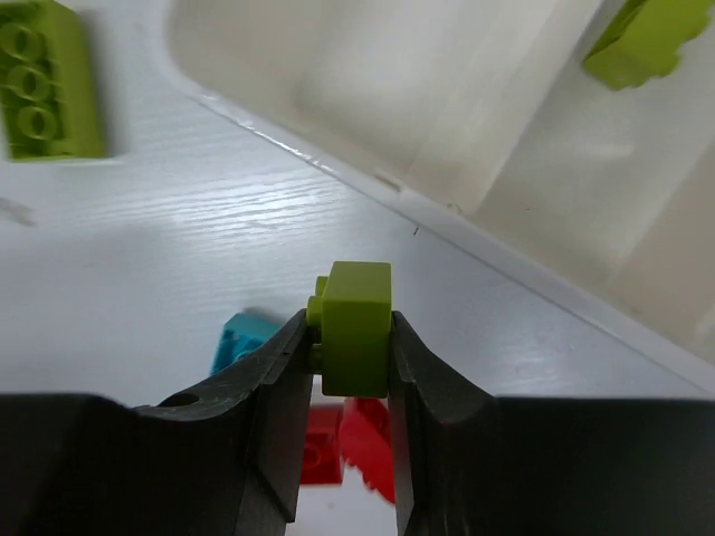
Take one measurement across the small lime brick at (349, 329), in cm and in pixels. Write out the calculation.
True size ≈ 4.4 cm
Endpoints: (349, 261), (349, 396)
Apparent size = 396 - 261 = 135 px
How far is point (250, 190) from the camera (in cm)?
20.7
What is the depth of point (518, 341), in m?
0.216
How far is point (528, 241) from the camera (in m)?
0.204
